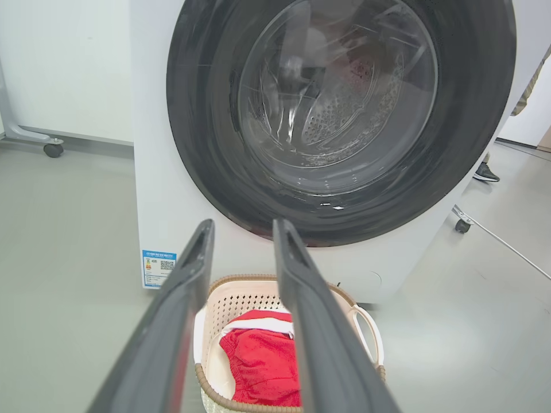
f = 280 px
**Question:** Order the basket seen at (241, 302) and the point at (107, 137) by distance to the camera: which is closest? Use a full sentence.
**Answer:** Depth-wise, of the basket seen at (241, 302) and the point at (107, 137), the nearer is the basket seen at (241, 302).

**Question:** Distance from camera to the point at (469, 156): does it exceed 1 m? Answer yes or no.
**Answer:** no

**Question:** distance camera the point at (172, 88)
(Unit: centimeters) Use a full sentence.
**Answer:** The point at (172, 88) has a depth from the camera of 39.1 cm.

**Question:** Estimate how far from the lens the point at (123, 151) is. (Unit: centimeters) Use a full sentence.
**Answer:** The range from the camera to the point at (123, 151) is 124.7 cm.

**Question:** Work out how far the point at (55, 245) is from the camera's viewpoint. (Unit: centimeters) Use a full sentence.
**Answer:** Looking through the camera, the point at (55, 245) is about 70.3 cm away.

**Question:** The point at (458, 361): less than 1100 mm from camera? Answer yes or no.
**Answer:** yes

